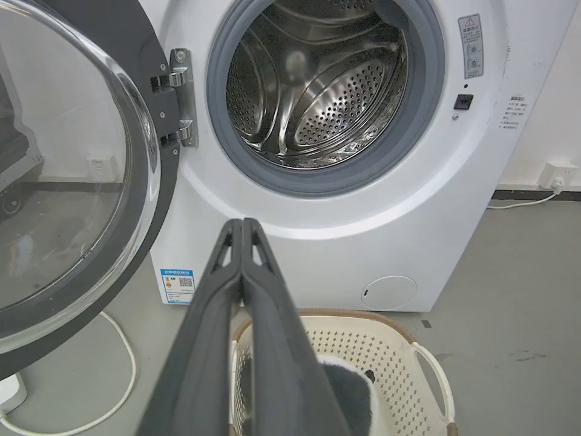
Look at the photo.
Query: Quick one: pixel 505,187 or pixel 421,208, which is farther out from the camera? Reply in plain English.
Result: It's pixel 505,187.
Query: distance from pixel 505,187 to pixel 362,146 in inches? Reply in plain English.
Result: It comes to 35.1 inches.
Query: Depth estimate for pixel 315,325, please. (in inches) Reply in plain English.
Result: About 21.1 inches.
